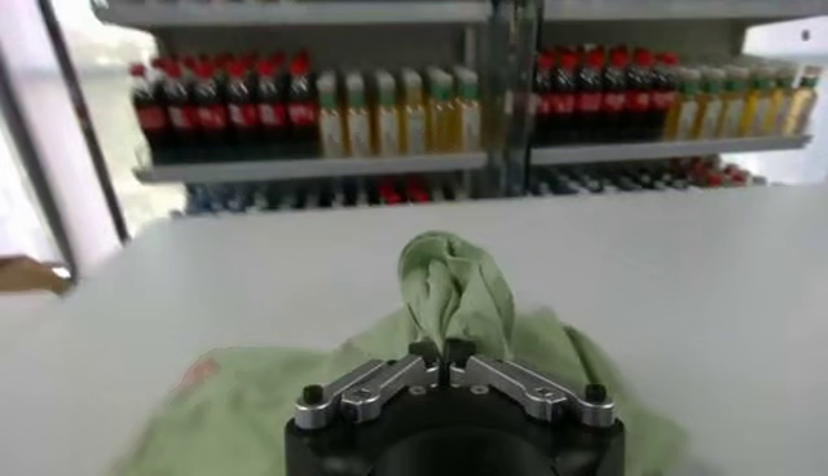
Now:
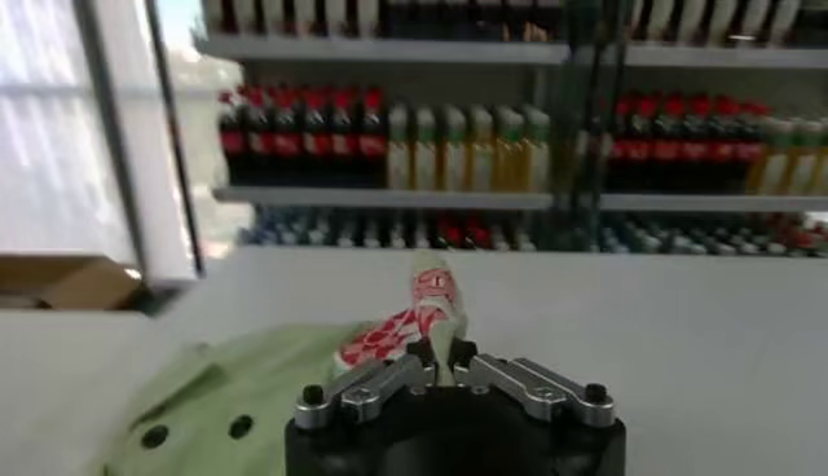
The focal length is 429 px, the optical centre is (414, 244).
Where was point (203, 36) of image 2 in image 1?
[102, 3]
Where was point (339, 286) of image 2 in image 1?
[268, 250]
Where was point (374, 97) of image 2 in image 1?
[301, 64]
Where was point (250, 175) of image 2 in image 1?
[174, 152]
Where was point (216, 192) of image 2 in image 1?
[139, 173]
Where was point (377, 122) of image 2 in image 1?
[304, 89]
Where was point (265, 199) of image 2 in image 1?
[195, 177]
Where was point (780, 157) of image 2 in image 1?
[692, 103]
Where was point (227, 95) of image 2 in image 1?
[140, 67]
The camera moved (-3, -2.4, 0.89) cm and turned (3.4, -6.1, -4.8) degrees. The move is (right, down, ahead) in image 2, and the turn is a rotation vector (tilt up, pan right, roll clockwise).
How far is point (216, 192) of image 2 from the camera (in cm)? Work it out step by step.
Same point in image 1: (139, 173)
Lens distortion: small
With the camera's turn undone = (139, 173) rotated by (-3.4, 6.1, 4.8) degrees = (207, 183)
Disparity in x = 207 − 216 = -9 px, too small to triangulate
Depth by eye ≈ 110.9 cm
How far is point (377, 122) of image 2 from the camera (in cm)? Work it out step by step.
Same point in image 1: (304, 89)
Lens distortion: small
With the camera's turn undone = (304, 89) rotated by (-3.4, 6.1, 4.8) degrees = (365, 113)
Disparity in x = 365 − 377 = -12 px
Pixels from centre = 365 − 414 = -49 px
Depth = (focal length × move right − pixels from centre × move ahead) ÷ disparity = (429 × (-3) − (-49) × 0.89) ÷ (-12) = (-1287 − (-43.61)) ÷ (-12) = -1243.39 ÷ (-12) = 103.6 cm
